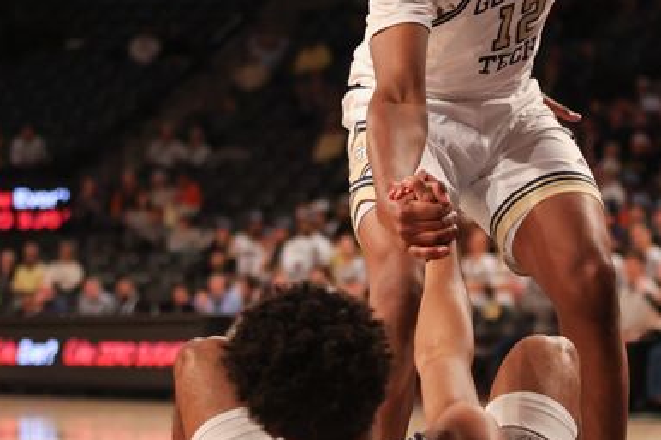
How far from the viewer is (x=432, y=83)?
5489 millimetres

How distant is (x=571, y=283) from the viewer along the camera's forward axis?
5176 mm

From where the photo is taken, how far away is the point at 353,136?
552cm

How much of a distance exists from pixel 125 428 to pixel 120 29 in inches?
639

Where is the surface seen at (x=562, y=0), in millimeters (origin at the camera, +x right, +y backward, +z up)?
(2952, -26420, 2791)

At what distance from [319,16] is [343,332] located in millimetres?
25791

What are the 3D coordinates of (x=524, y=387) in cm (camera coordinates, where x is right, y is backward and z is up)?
(34, -369, -30)

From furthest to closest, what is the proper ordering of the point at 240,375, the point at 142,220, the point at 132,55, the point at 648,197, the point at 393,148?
the point at 132,55 > the point at 142,220 > the point at 648,197 > the point at 393,148 > the point at 240,375

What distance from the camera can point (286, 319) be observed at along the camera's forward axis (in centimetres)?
321

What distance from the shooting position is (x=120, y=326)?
19.9m

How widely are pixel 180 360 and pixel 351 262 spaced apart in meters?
14.4

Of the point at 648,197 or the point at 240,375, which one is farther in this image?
the point at 648,197

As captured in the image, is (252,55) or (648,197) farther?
(252,55)

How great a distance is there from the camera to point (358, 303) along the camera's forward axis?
3.22 meters

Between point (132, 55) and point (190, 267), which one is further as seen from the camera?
point (132, 55)

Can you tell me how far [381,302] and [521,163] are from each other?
28.6 inches

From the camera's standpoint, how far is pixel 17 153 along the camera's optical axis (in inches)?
1071

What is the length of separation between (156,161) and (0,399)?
6.67 meters

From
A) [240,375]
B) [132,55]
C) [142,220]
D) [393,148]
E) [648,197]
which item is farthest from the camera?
[132,55]

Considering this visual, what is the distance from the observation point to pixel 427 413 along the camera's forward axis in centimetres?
378

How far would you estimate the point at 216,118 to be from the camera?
27.8m

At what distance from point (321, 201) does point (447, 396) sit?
19286 mm

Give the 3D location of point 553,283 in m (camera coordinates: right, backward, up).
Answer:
(0.56, -5.23, -0.16)
